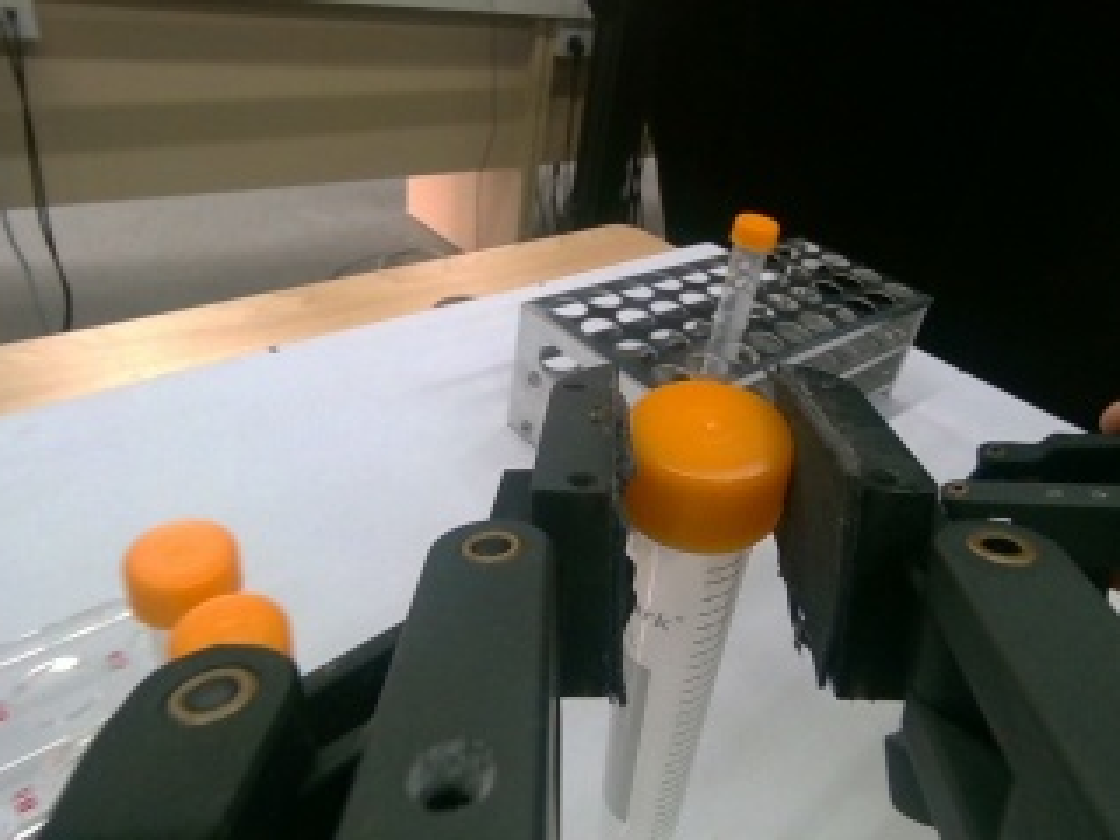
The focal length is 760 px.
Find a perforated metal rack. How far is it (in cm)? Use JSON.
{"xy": [838, 316], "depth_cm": 42.1}
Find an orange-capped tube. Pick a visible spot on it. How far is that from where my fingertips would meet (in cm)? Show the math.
Where the fingertips would meet: at (686, 433), depth ≈ 11.2 cm
Orange-capped tube: at (236, 621), depth ≈ 14.1 cm
Ahead = object depth − fingertip depth = 14.1 − 11.2 = 2.9 cm
Right of the fingertips ≈ -8.1 cm
Down from the fingertips ≈ 3.5 cm
Total distance = √(ahead² + right² + down²) = √(2.9² + (-8.1)² + 3.5²) = 9.3 cm
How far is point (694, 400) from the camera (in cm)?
10.6
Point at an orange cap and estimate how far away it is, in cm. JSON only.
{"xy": [715, 446], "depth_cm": 9.6}
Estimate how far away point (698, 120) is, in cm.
144.9
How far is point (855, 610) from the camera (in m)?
0.081
